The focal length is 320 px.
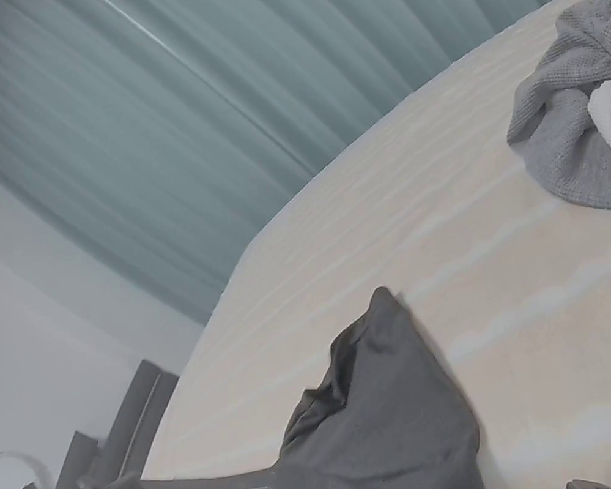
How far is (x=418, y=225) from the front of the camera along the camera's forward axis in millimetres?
326

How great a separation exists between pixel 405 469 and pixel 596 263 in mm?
163

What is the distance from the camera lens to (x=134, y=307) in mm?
2384

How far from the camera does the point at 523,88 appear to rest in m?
0.24

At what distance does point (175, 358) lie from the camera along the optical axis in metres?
2.36

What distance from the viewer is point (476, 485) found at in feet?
0.33

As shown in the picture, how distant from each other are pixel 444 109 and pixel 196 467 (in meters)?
0.75

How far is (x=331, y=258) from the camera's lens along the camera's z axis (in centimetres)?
47.4

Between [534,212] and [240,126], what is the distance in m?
1.53

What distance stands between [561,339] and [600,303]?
29mm

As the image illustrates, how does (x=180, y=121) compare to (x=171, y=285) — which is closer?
(x=180, y=121)

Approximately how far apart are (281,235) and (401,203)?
0.61m

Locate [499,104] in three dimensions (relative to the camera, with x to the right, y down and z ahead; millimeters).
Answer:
(247, -209, 380)

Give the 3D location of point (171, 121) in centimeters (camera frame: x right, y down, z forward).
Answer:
(-68.4, -62.2, 162.6)

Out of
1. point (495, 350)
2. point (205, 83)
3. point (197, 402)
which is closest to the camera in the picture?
point (495, 350)

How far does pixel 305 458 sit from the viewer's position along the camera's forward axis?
0.21 metres

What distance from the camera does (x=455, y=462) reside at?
11.4 centimetres

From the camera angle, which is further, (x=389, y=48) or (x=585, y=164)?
(x=389, y=48)

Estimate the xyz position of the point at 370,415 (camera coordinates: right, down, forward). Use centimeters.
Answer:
(3.8, 10.9, 18.1)

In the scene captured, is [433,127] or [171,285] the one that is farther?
[171,285]

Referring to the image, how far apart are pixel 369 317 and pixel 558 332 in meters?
0.15

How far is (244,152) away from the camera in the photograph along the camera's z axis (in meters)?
1.63

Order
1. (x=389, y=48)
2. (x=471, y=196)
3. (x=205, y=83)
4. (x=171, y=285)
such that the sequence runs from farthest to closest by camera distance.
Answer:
(x=171, y=285) > (x=205, y=83) > (x=389, y=48) > (x=471, y=196)
